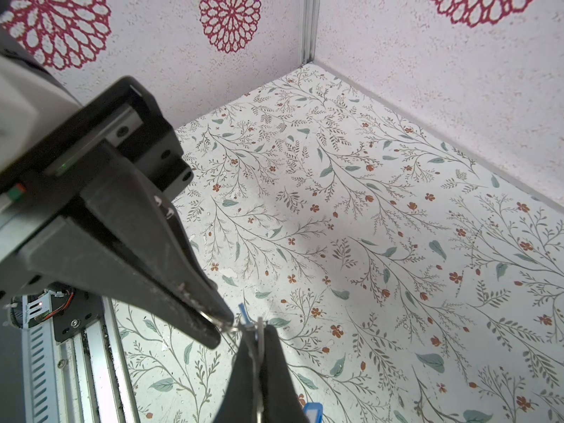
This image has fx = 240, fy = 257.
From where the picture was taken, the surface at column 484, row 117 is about 0.505 m away.
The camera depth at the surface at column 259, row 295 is 0.377 m.
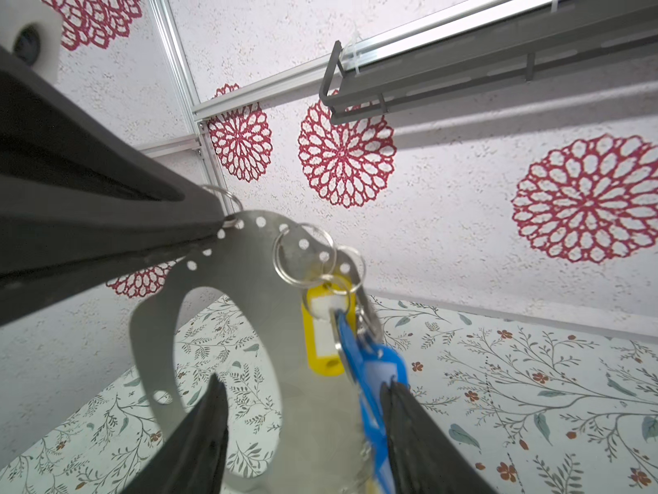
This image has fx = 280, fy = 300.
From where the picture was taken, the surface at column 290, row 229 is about 0.096 m away.
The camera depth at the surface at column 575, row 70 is 0.287 m.
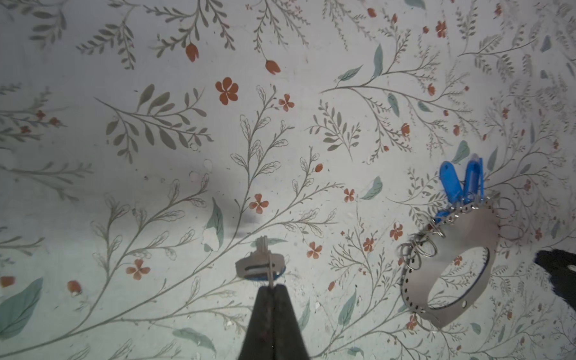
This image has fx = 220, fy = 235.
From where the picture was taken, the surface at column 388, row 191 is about 0.216 m away.
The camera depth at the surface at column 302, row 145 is 0.174 m.
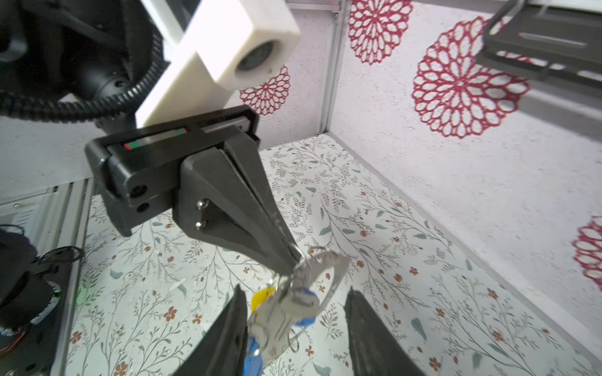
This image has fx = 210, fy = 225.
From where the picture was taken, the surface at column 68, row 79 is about 0.131 m away.
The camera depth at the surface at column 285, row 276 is 0.126 m.
